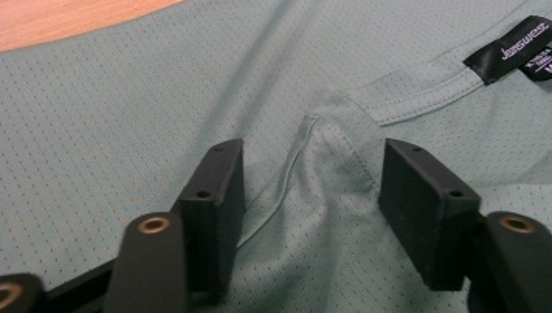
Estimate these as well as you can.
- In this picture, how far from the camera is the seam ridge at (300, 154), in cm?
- Around 11.3 centimeters.
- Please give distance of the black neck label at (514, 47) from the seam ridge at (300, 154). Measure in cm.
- That's roughly 10.9 centimeters.
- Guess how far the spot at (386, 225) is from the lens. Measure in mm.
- 91 millimeters or so.
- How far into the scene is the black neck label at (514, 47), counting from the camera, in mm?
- It's about 142 millimeters away.
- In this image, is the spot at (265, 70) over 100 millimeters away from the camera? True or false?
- true
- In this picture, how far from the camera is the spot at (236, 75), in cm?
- 13.4 centimeters, roughly.
